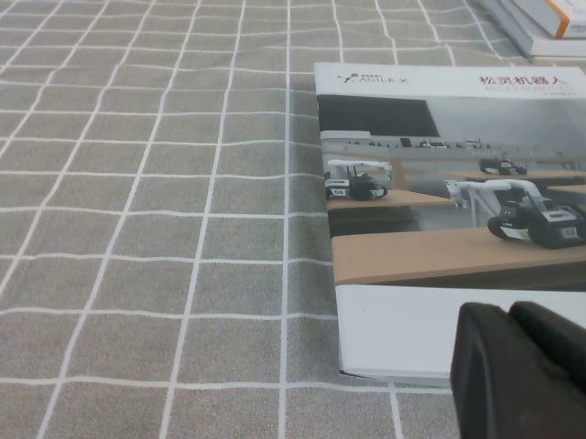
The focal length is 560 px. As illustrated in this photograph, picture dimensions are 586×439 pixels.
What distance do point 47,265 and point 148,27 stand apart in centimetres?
31.1

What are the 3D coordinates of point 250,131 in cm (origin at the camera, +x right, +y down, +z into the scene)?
(-3.2, -6.6, 39.3)

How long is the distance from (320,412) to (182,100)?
11.07 inches

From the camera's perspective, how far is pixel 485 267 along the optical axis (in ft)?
0.822

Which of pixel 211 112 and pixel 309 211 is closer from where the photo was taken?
pixel 309 211

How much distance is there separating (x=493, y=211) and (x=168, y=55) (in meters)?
0.327

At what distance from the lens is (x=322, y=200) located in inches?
12.95

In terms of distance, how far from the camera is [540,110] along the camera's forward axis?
362mm

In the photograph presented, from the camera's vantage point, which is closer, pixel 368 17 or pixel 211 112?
pixel 211 112

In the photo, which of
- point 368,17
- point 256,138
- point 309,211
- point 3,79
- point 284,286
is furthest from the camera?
point 368,17

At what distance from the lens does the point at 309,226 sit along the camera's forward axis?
316 millimetres

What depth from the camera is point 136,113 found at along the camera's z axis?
415mm

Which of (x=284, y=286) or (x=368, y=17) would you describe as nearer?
(x=284, y=286)

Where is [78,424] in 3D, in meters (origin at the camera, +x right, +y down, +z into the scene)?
(-0.089, 0.082, 0.230)

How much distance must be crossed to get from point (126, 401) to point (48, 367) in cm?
4.3

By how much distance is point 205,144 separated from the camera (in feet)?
1.255

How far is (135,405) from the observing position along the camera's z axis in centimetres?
23.5

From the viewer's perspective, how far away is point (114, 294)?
28.3cm

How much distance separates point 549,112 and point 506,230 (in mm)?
133

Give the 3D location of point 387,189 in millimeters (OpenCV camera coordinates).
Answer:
(49, -19, 295)

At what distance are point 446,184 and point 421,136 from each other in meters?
0.049

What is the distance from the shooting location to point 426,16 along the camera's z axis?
53.6 cm

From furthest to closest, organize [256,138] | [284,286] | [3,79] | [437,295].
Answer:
[3,79] > [256,138] > [284,286] > [437,295]
